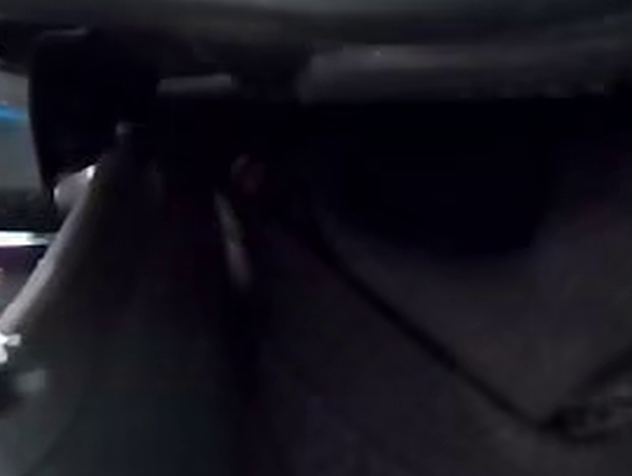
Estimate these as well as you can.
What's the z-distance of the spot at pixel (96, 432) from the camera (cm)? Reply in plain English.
Depth: 5.9 cm.

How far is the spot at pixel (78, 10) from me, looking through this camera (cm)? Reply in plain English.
5.5 cm from the camera.

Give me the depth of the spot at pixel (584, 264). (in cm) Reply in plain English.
About 6.9 cm from the camera.

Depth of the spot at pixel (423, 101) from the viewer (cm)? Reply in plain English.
About 7.1 cm.

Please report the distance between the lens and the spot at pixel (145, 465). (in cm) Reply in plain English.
Roughly 6.4 cm from the viewpoint.

